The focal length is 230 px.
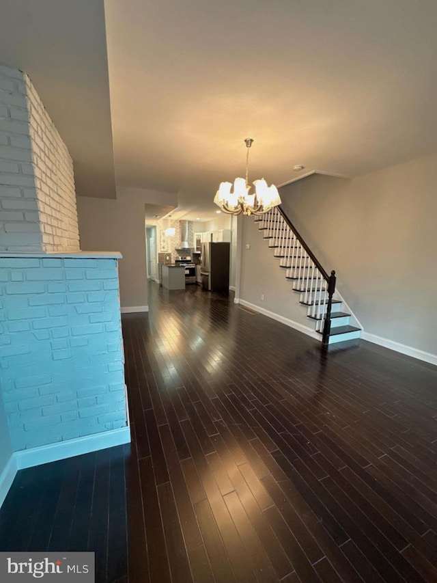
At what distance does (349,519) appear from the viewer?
1315 millimetres

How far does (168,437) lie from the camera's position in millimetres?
1861

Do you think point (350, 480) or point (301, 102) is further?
point (301, 102)

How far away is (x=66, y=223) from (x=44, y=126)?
86cm

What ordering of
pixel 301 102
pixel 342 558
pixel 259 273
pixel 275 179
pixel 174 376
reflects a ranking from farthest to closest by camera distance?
pixel 259 273
pixel 275 179
pixel 174 376
pixel 301 102
pixel 342 558

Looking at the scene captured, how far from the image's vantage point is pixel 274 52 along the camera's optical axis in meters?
1.54

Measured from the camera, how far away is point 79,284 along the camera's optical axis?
1541mm

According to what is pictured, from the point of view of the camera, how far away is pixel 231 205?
287 cm

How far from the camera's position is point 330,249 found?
4629 millimetres

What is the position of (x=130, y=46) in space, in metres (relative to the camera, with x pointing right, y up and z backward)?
(-0.57, 1.58, -1.50)

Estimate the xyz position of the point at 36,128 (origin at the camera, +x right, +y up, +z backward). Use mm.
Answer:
(-1235, 1108, -1574)

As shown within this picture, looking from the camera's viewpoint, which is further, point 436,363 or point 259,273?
point 259,273

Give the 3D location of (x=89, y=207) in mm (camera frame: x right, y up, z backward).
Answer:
(-2733, 1774, -4898)

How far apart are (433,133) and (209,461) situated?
3.86 meters

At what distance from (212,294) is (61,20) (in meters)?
6.77

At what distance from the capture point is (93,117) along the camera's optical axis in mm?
2021

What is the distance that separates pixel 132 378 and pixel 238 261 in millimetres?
4333

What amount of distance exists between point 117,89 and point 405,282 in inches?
166

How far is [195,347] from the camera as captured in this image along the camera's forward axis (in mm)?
3619

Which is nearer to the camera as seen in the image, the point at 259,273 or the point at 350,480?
the point at 350,480

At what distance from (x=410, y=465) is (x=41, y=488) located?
98.5 inches

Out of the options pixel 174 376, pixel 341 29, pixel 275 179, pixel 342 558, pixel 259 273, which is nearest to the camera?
pixel 342 558

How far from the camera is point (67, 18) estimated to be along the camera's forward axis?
113cm
